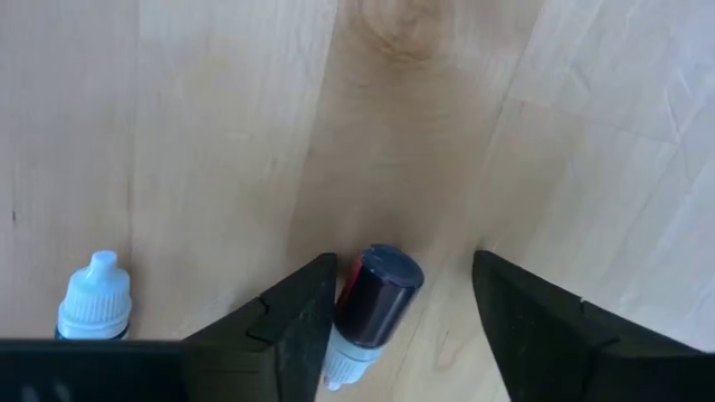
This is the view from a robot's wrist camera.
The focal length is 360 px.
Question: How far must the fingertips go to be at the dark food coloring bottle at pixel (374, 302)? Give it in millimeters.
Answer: 17

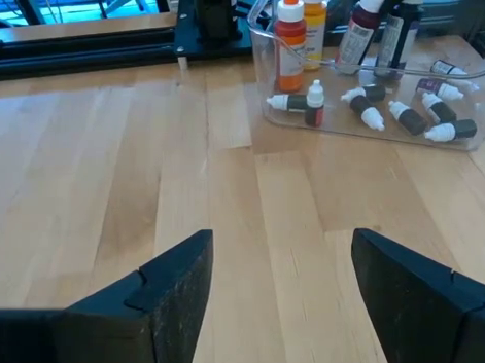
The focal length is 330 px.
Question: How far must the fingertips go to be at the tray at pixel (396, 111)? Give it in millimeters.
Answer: 259

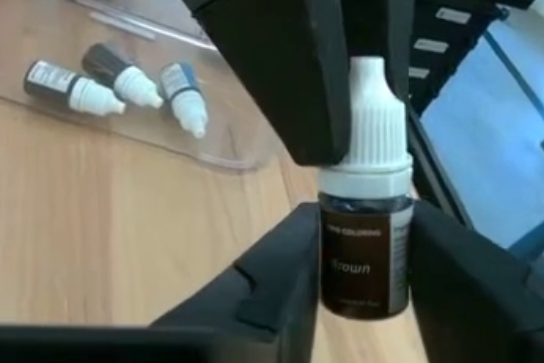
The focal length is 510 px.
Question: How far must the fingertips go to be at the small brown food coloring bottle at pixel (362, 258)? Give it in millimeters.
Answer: 17

